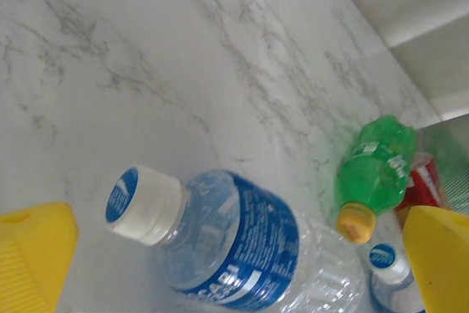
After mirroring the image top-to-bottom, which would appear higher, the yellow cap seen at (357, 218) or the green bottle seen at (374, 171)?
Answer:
The yellow cap
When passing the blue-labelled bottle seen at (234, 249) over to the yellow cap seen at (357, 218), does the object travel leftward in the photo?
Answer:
No
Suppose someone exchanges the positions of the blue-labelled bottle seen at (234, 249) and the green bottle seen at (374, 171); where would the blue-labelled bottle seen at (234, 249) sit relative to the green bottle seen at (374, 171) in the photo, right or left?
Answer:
Right
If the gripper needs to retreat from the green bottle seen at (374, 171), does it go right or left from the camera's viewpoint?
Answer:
Left
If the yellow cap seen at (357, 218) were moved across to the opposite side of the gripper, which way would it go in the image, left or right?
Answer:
Left
